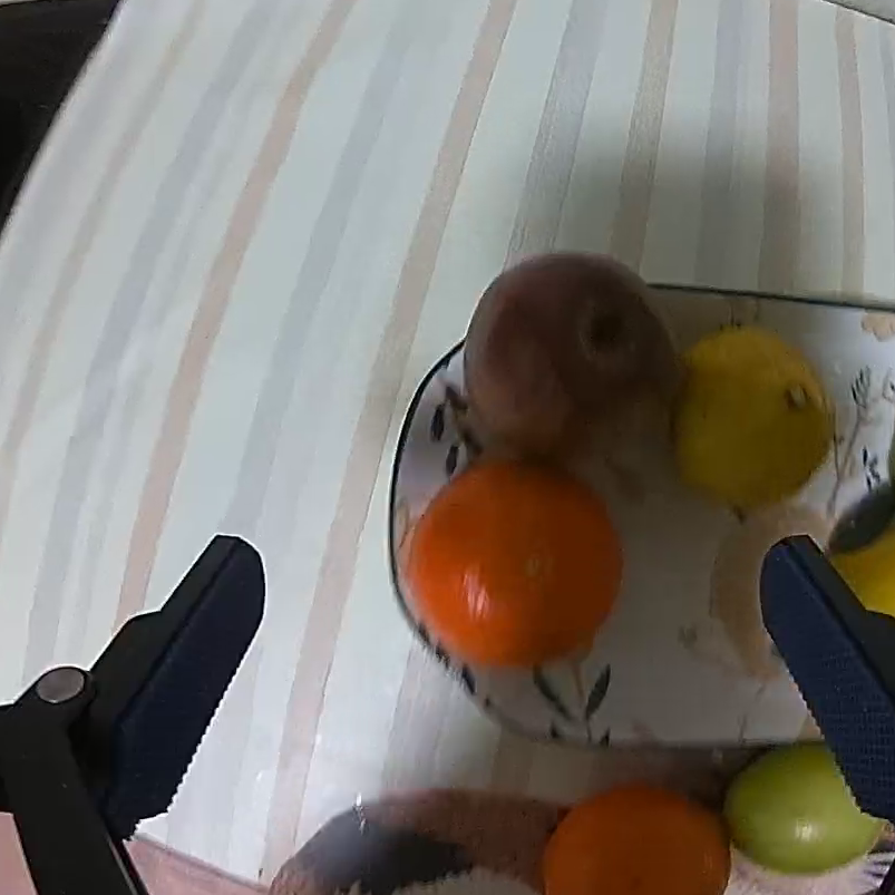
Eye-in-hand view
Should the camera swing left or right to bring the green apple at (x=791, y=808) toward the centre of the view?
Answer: Right
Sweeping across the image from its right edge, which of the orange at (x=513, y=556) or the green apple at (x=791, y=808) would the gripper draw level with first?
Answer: The green apple
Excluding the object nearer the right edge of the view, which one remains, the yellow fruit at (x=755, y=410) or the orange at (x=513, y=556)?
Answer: The orange
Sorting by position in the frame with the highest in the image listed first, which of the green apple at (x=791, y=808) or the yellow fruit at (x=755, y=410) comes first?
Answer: The yellow fruit
